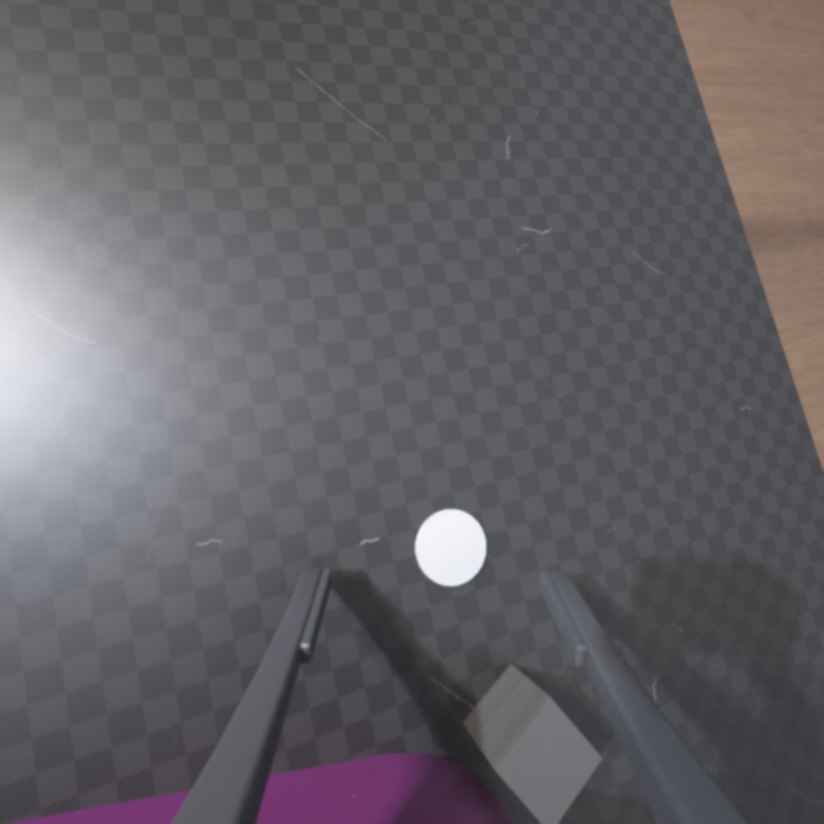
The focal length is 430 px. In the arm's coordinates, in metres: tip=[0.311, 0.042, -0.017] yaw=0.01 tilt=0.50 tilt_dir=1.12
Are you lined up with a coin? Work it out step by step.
Coin: pixel (450, 548)
Spot straight below the gripper: (422, 566)
Gap right in the image ≈ 0.011 m
Gap up in the image ≈ 0.006 m
Image right, in the arm's axes = (cos(yaw), sin(yaw)) = (cos(0.01), sin(0.01)) = (1.000, 0.010)
Image up, in the arm's axes = (-sin(yaw), cos(yaw)) = (-0.010, 1.000)
Move = gap right · image right + gap up · image up = 0.011 · (1.000, 0.010) + 0.006 · (-0.010, 1.000) = (0.011, 0.006) m
Target = tip + move = (0.311, 0.042) + (0.011, 0.006) = (0.322, 0.048) m
Distance to move = √(0.011² + 0.006²) = 0.013 m
Lined up (within 0.02 m)? 0.013 < 0.02, so yes
